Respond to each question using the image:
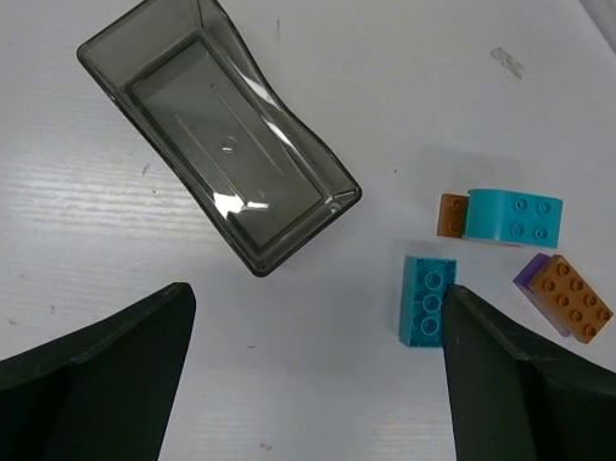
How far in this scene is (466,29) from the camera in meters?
0.355

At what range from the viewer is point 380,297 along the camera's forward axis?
34.8cm

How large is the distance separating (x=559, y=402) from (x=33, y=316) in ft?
1.096

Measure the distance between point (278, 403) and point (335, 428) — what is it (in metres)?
0.047

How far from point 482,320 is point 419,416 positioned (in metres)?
0.276

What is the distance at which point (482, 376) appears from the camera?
101 mm

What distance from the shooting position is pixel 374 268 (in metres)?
0.347

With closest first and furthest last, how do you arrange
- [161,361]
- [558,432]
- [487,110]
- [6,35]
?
1. [558,432]
2. [161,361]
3. [6,35]
4. [487,110]

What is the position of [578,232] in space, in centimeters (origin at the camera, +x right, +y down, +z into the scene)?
(21.4, 0.2, 36.8)

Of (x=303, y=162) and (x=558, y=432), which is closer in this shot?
(x=558, y=432)

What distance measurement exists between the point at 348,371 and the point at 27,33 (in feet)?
1.031

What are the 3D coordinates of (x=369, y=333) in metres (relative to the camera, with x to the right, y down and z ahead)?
(0.045, 0.076, 0.347)

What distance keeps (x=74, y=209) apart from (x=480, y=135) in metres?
0.292

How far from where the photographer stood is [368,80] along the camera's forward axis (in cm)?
34.6

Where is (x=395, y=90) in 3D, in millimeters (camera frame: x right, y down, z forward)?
(64, -102, 348)

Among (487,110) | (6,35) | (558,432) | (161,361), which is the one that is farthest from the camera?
(487,110)

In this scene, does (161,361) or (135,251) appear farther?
(135,251)

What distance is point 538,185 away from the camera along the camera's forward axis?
363 millimetres

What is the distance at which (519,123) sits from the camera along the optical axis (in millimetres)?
361

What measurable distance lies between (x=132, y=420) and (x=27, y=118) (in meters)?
0.282

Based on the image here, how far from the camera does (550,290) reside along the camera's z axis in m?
0.334

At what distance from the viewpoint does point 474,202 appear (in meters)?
0.303

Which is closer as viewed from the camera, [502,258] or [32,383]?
[32,383]
